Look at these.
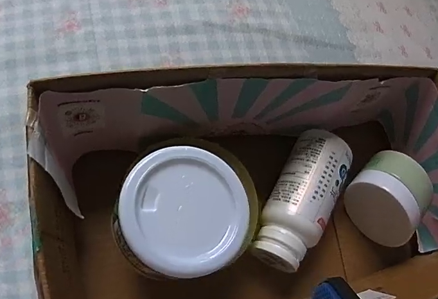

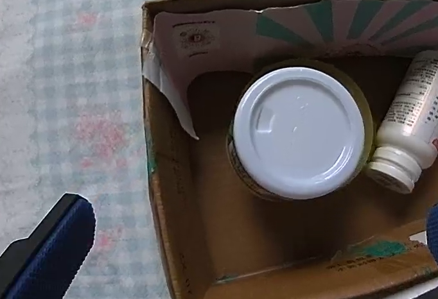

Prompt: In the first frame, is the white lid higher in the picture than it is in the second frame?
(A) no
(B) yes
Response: A

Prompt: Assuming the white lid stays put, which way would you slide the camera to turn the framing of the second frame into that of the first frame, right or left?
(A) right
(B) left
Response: A

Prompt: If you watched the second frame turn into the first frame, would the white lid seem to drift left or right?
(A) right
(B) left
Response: B

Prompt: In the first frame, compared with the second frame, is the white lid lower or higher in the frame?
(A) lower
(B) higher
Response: A

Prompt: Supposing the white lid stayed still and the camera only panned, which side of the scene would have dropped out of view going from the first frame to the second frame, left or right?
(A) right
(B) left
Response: A

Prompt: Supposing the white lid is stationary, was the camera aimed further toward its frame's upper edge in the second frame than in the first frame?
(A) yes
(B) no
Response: B

